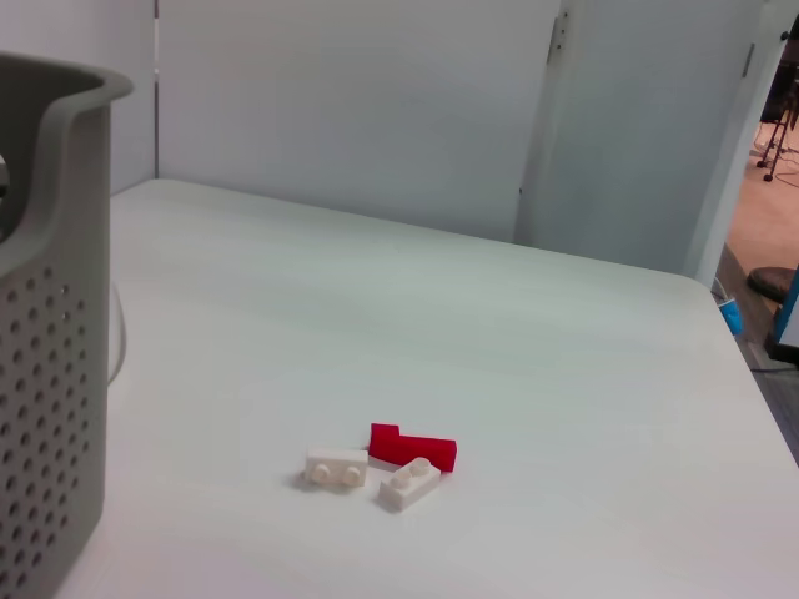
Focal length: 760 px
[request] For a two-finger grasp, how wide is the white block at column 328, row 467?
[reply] 1.7 centimeters
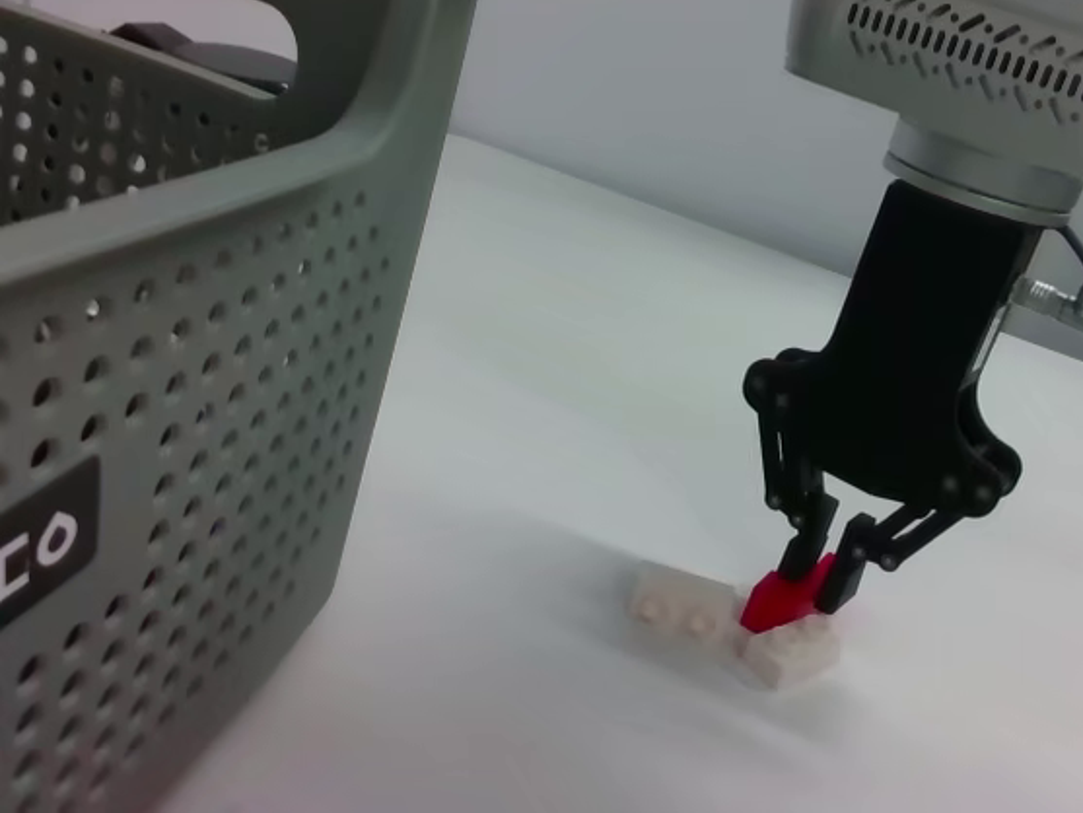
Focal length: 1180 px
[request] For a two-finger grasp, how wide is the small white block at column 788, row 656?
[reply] 1.8 centimeters
